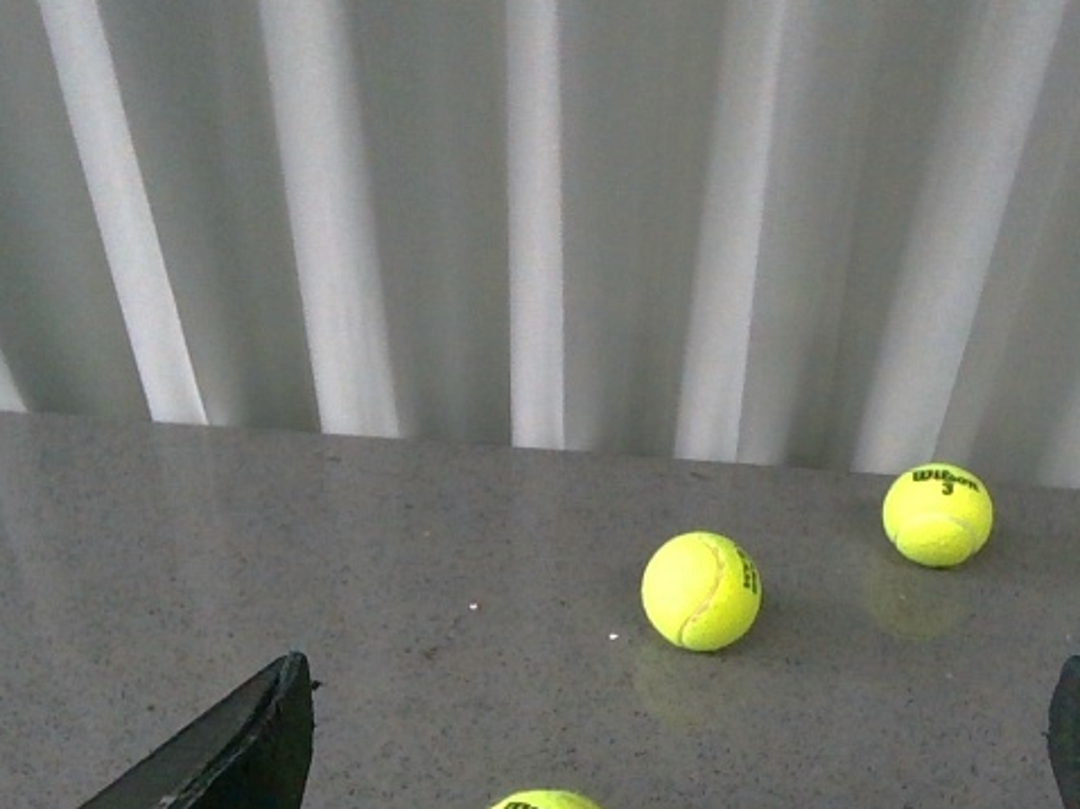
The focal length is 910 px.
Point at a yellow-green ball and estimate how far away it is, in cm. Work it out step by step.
Position in the image: (936, 507)
Edge pixels: (884, 515), (993, 515)
Size in the image = 993 - 884 = 109 px
Physical size: about 6.8 cm
Distance from the camera = focal length * physical size / size in the image = 910 * 6.8 / 109 = 56.8 cm
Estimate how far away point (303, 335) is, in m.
0.707
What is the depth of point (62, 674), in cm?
47.7
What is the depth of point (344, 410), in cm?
72.3
